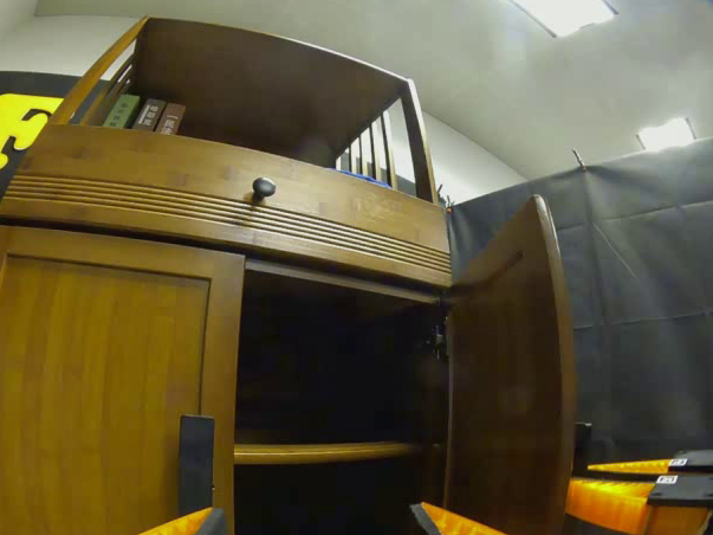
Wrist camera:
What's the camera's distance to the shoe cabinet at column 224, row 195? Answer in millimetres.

392 mm

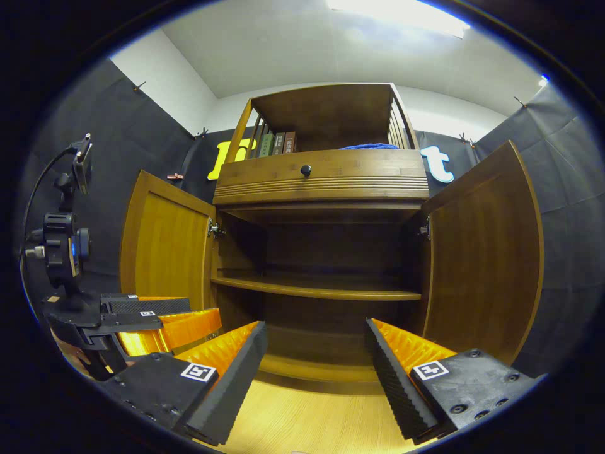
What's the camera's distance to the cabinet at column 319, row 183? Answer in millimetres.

465 mm

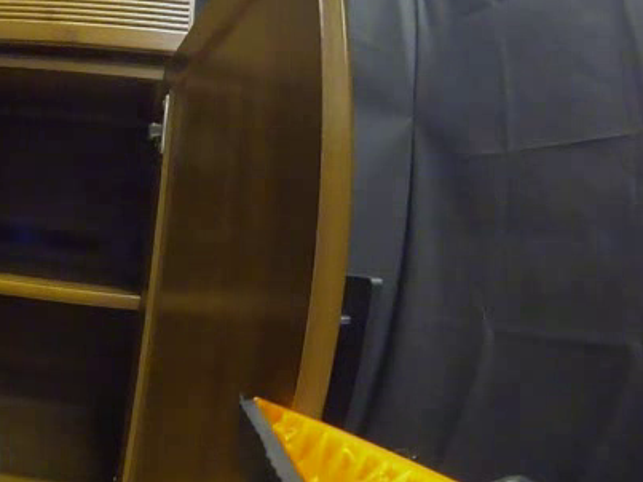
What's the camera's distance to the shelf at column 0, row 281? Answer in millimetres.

375 mm

